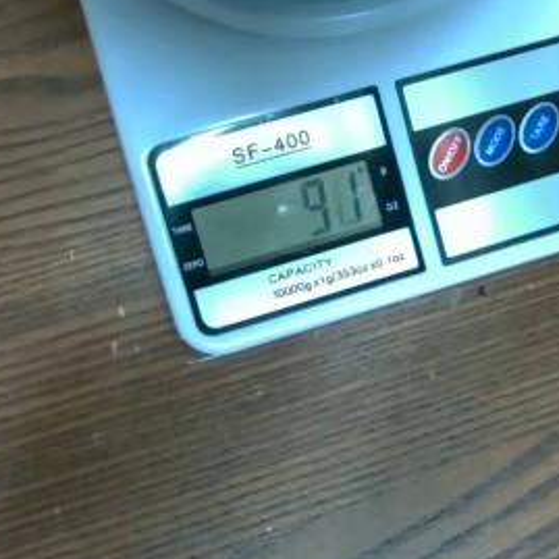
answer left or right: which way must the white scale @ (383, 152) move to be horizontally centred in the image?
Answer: Left.
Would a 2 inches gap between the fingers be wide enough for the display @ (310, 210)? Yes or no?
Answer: Yes.
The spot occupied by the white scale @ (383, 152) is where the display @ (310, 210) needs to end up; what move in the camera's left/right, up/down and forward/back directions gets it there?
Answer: Right: 0.8 inches, up: 0.7 inches, forward: 0.0 inches.
